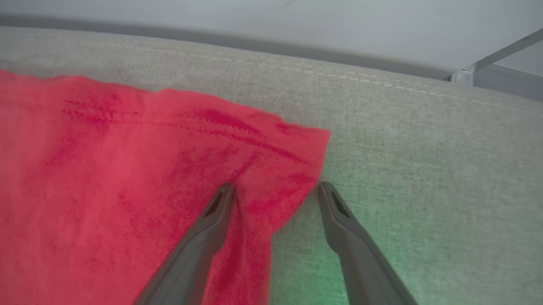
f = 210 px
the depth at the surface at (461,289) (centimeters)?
11.5cm
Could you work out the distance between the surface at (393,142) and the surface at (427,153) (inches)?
0.9in
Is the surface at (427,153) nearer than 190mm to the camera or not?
Yes
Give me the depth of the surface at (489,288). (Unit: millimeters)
115mm
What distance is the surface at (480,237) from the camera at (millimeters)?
122mm
